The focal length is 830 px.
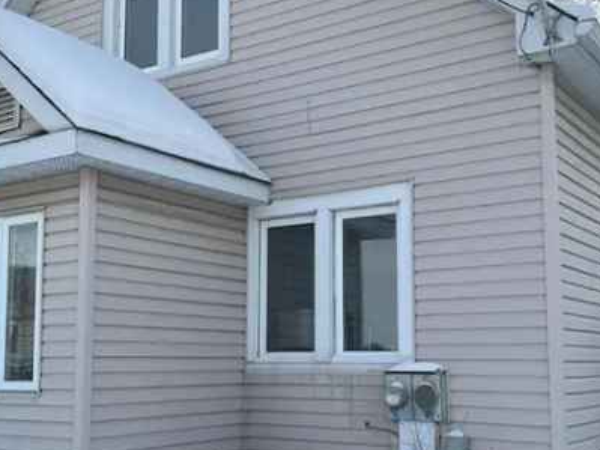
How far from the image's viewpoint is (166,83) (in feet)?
26.4

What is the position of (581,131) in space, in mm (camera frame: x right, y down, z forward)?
(2193, -724, 6556)

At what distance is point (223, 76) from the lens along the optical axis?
7641 millimetres

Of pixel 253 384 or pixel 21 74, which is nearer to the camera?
pixel 21 74

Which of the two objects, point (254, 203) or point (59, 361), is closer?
point (59, 361)

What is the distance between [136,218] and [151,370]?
3.78 feet

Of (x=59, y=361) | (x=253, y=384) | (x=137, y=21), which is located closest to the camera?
(x=59, y=361)

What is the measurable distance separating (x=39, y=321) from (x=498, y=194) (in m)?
3.46

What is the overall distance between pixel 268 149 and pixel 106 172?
1714 mm

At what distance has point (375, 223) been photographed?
21.9 ft

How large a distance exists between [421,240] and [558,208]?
103cm

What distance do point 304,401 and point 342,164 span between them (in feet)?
6.41

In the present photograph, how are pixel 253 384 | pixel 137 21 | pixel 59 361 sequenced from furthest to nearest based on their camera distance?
pixel 137 21
pixel 253 384
pixel 59 361

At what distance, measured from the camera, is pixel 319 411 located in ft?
21.6

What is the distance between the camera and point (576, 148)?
641cm

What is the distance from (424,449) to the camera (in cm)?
585

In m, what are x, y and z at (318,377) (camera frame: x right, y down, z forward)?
(0.14, 1.23, 6.63)

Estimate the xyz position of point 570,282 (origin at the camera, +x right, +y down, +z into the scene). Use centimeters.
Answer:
(195, 41, 599)

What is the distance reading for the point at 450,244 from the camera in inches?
244

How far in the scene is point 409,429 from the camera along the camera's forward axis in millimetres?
5920

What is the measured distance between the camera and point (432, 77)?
6484 millimetres

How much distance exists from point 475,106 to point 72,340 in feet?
11.1

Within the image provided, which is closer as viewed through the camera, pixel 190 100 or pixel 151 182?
pixel 151 182
